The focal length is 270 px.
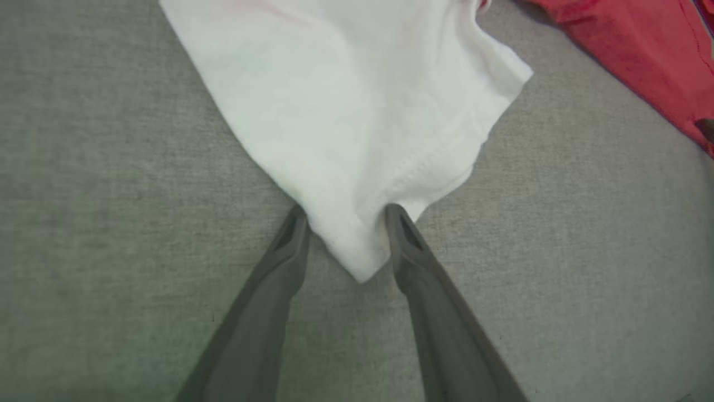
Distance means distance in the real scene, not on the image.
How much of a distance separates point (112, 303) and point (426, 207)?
0.11 m

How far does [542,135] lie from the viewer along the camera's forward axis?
0.426ft

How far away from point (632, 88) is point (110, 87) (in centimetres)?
26.1

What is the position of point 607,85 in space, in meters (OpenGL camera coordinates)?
(0.147, 0.063, -0.151)

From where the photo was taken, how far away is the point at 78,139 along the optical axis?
7.9cm

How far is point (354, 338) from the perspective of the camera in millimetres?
94

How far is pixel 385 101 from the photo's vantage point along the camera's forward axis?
107 mm

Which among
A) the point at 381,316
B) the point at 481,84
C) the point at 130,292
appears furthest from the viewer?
the point at 481,84

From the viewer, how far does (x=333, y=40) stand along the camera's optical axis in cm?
10.6

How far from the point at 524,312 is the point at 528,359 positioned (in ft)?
0.07

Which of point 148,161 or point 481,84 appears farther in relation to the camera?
point 481,84

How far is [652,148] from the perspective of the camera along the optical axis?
155 mm

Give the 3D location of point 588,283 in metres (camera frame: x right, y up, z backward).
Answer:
(0.112, -0.043, -0.127)

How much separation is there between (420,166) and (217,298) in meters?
0.08

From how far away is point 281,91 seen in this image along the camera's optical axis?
99mm

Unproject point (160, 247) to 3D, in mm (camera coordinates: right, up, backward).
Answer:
(-58, -16, -81)

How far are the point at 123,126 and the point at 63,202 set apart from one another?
28 millimetres

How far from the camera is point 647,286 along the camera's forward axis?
0.458 ft

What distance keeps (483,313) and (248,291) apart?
0.09 m

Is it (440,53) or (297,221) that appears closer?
(297,221)

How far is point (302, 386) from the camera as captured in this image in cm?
8.8

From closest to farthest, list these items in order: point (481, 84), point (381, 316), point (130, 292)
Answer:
point (130, 292)
point (381, 316)
point (481, 84)
